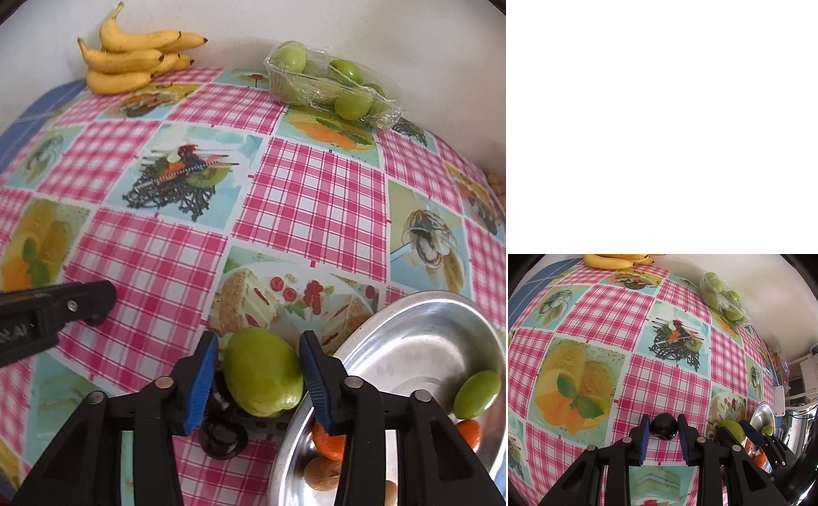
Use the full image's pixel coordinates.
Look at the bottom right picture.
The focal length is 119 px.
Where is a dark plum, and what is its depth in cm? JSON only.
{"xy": [663, 427], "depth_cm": 11.3}
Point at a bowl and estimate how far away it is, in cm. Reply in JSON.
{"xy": [762, 414], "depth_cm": 22.6}
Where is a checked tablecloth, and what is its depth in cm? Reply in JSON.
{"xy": [609, 312], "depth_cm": 13.8}
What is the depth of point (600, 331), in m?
0.13
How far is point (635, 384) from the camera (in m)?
0.14
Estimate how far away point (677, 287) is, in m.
0.21
